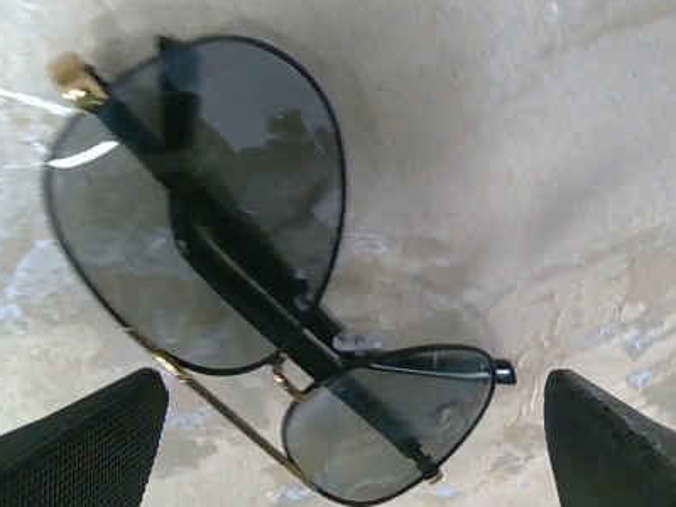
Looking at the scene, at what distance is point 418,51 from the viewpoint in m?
0.130

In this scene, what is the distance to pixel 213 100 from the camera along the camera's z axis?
0.132 meters

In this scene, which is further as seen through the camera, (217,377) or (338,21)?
(217,377)

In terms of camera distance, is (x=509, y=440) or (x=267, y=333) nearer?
(x=267, y=333)

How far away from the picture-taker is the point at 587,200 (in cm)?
15.4

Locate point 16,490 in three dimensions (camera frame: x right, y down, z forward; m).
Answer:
(-0.043, 0.032, 0.090)

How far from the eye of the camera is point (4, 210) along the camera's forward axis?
144 mm

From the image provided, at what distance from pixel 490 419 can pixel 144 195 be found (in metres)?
0.123

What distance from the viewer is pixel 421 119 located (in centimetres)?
13.8

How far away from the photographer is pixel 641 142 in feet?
0.477

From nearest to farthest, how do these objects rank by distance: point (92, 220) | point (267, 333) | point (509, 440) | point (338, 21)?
point (338, 21)
point (92, 220)
point (267, 333)
point (509, 440)

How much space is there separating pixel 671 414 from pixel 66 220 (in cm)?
18.9

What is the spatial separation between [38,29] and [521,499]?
0.671 feet

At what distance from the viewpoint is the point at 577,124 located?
141mm

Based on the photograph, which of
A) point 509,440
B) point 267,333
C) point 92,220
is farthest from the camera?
point 509,440

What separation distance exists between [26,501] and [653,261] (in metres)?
0.150

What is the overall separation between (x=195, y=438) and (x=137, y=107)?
0.102m

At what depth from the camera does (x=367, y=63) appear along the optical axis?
5.14 inches

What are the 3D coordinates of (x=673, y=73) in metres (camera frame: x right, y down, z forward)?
(0.072, -0.039, 0.136)

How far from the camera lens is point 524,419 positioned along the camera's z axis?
0.202 metres

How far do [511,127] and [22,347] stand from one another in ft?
0.421

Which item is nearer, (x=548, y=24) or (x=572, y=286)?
(x=548, y=24)

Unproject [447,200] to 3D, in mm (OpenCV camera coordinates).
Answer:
(25, -12, 151)
